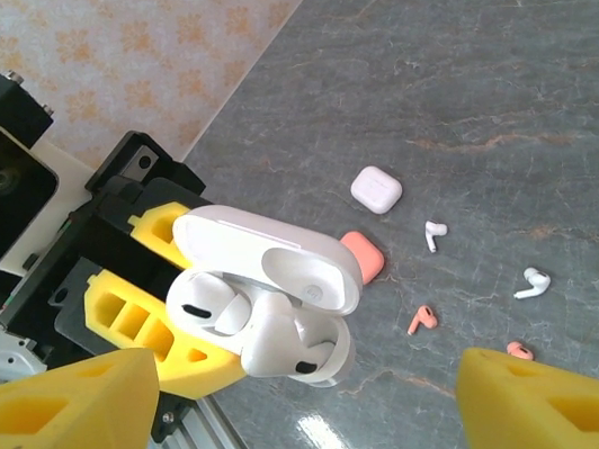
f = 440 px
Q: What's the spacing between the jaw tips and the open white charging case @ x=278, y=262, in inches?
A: 1.6 in
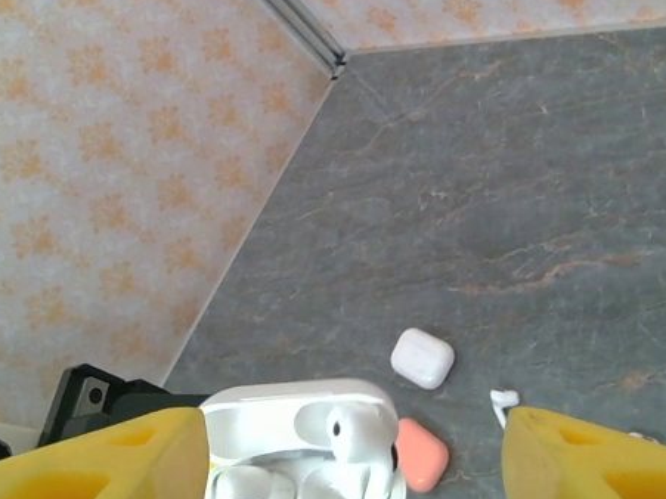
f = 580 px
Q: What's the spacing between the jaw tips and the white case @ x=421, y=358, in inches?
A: 17.1 in
